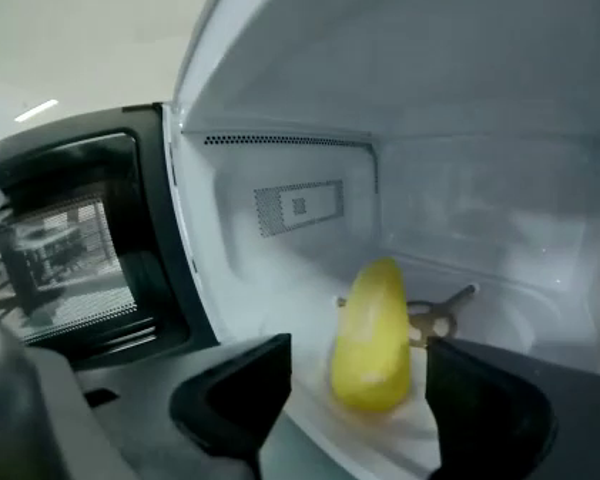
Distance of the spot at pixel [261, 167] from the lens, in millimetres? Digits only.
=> 205
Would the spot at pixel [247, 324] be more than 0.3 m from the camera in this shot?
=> No.
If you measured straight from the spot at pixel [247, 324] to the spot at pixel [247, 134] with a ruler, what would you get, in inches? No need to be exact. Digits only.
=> 7
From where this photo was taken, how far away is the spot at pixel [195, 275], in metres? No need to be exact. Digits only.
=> 0.19
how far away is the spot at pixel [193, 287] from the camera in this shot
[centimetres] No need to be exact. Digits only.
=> 20
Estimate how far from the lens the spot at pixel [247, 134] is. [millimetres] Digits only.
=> 182
